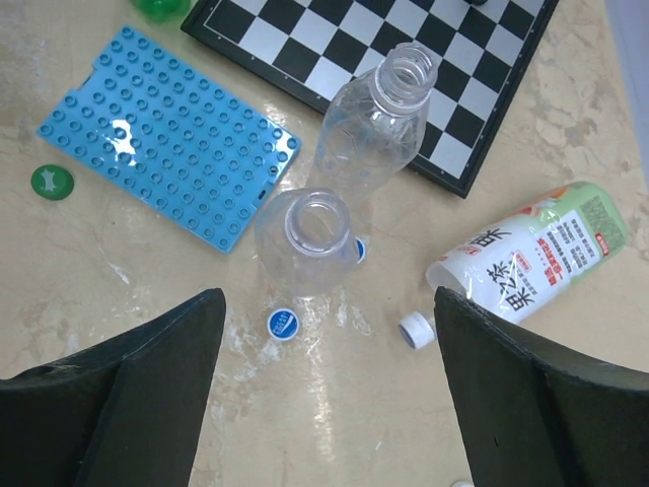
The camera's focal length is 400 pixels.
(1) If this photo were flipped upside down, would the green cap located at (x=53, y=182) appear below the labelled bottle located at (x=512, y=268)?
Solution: yes
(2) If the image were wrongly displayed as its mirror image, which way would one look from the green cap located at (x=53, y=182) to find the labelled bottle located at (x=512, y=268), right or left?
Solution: left
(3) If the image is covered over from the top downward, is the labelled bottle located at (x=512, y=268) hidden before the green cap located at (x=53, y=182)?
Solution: no
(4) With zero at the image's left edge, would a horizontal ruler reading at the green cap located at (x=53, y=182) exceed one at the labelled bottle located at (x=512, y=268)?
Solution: no
